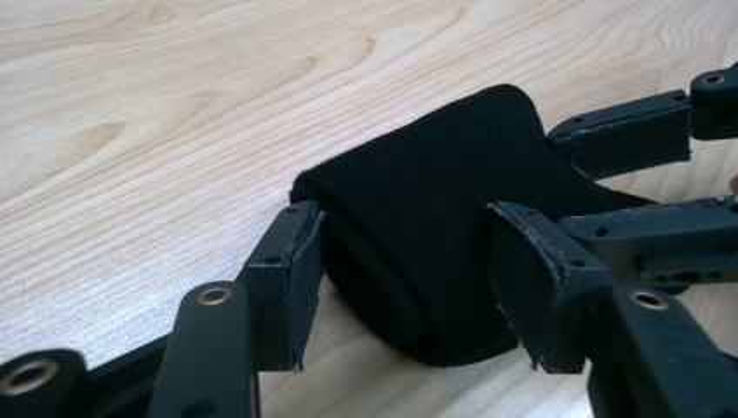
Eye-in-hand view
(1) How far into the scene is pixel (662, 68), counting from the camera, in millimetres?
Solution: Around 209mm.
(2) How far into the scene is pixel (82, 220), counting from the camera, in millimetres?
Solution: Around 118mm.
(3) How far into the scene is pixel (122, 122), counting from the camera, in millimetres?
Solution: Around 139mm.
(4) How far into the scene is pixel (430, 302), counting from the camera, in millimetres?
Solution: Around 88mm.
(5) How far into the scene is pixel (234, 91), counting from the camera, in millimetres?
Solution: Around 155mm.
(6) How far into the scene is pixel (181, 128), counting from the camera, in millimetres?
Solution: Around 142mm.
